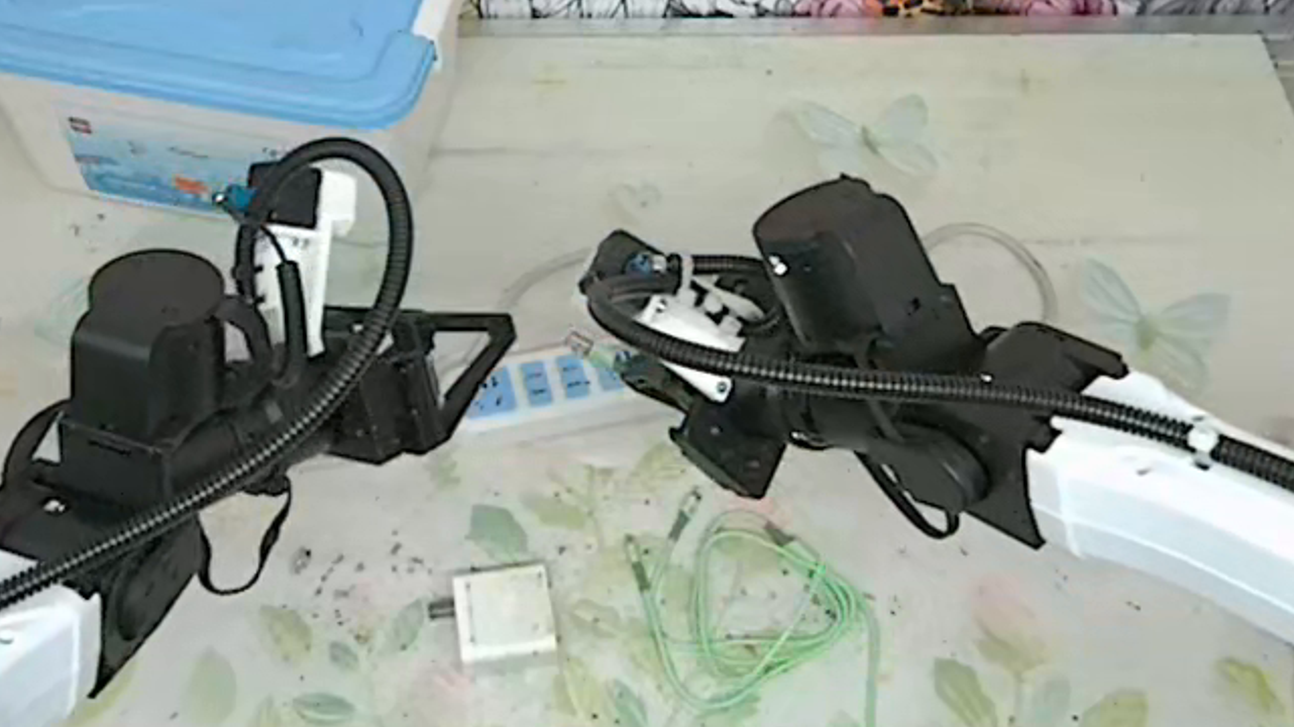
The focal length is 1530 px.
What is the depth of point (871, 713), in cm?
89.2
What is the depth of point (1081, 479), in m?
0.58
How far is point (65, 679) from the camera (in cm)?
58.4
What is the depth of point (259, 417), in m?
0.71
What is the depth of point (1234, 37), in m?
1.26
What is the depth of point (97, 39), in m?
0.99
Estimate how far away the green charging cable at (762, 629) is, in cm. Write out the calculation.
Opposite edges: (654, 646), (870, 612)
True span ≈ 13.0 cm
Apparent span = √((870 − 654)² + (646 − 612)²) = 219 px
Distance = focal length × true span ÷ apparent span = 1530 × 13.0 ÷ 219 = 90.8 cm
